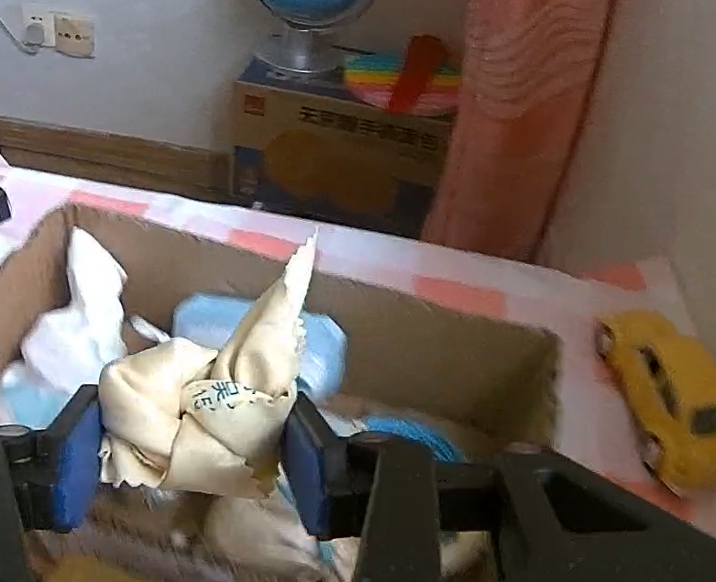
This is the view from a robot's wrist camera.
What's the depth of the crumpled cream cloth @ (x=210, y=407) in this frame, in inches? That's 5.1 inches.
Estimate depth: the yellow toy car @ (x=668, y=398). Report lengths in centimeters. 31.5 centimeters.
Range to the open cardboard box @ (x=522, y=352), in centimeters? The camera is 28.3 centimeters from the open cardboard box @ (x=522, y=352).
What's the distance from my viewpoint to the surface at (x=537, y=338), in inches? Roughly 10.9 inches from the viewpoint.
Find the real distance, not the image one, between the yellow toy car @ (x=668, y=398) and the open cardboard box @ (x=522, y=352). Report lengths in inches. Around 3.8 inches.
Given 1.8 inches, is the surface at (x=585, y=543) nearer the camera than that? No
